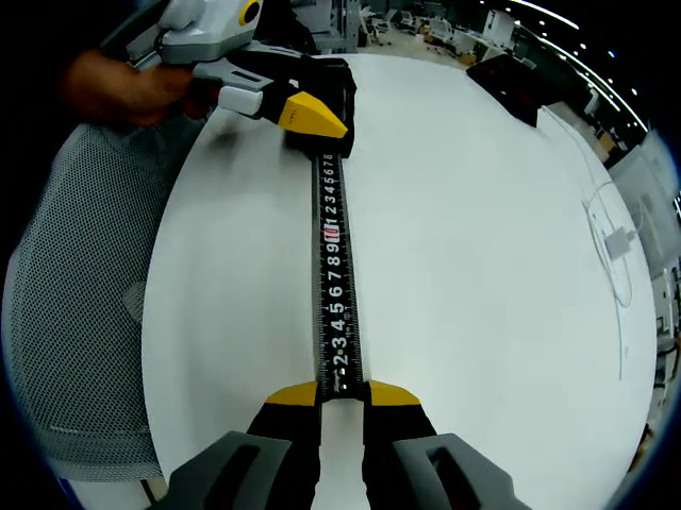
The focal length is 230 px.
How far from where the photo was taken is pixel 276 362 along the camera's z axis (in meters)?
0.127

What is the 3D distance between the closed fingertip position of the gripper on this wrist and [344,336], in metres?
0.030

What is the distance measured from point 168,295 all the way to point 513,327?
27.2cm

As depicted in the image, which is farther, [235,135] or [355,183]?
[235,135]

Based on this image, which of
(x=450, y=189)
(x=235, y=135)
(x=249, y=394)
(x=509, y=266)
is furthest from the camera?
(x=235, y=135)

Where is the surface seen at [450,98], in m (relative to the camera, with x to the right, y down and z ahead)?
(0.160, -0.255, 0.234)

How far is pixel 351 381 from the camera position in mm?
105

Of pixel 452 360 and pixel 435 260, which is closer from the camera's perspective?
pixel 452 360

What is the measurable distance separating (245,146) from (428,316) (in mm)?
234

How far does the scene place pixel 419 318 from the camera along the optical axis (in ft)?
0.449

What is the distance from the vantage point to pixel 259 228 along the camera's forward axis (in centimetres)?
16.0

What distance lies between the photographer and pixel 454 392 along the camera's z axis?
11.9cm

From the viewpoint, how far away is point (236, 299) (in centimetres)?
14.1

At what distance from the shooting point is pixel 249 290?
0.143 meters

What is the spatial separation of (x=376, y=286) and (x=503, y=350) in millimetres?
109

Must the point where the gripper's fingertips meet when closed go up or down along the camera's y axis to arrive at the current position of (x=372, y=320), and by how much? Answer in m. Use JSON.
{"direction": "up", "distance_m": 0.030}

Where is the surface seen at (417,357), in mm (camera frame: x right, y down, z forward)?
(47, 55, 128)

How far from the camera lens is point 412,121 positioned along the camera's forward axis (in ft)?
0.672

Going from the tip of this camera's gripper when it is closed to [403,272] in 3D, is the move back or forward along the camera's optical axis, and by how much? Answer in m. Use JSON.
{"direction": "forward", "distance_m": 0.022}

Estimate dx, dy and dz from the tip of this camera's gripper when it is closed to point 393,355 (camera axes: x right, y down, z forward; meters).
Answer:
(0.027, -0.009, 0.004)

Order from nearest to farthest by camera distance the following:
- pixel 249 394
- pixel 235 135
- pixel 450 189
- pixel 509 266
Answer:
pixel 249 394 < pixel 509 266 < pixel 450 189 < pixel 235 135

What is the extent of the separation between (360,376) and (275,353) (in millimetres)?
56

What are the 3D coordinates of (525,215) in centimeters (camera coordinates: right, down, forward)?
(18.2, -5.5, 16.6)

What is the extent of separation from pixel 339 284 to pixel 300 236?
53 mm

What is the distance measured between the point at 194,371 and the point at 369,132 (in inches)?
10.25

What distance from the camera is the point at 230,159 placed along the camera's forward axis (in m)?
0.190
